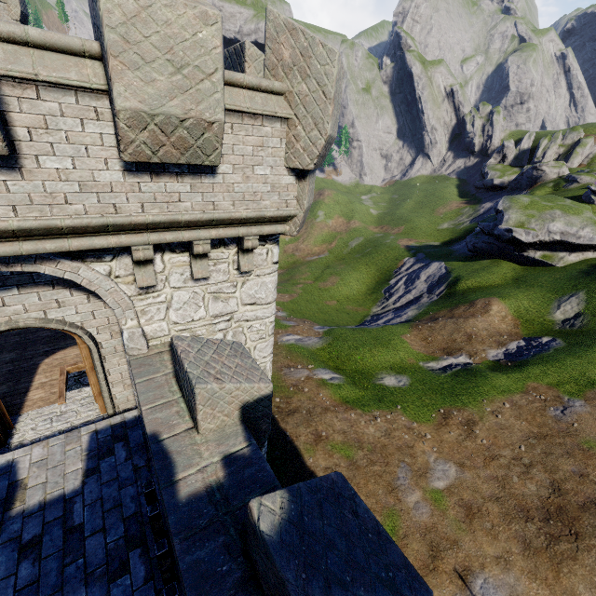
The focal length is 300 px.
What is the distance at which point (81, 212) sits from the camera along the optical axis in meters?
4.23

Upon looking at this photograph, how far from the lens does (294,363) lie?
2544 cm

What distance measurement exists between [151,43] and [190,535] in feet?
18.6

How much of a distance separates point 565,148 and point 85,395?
80656 mm

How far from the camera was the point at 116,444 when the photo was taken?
5996mm

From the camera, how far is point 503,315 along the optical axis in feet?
96.8

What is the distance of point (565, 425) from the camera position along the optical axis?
59.4 ft

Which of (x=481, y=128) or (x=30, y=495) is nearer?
(x=30, y=495)

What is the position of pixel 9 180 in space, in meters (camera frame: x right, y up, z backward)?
(-3.58, 1.46, -3.70)

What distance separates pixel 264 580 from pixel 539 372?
86.6ft

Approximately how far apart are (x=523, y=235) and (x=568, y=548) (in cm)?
3024

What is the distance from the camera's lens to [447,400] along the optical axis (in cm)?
2106

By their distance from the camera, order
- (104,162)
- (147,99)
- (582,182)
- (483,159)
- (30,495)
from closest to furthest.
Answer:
(147,99)
(104,162)
(30,495)
(582,182)
(483,159)

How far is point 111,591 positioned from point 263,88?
774 cm

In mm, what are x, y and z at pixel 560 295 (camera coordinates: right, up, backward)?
(25140, 223, -28578)

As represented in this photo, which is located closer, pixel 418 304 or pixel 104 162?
pixel 104 162

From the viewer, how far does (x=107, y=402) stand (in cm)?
686

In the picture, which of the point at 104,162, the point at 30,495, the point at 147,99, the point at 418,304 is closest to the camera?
the point at 147,99

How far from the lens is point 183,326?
253 inches

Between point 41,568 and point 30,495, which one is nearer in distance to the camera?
point 41,568

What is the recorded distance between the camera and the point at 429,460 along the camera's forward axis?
57.2 feet

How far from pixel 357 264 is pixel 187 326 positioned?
49.8m

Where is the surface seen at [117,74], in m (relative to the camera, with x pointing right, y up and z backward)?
(-2.08, 2.58, -3.45)
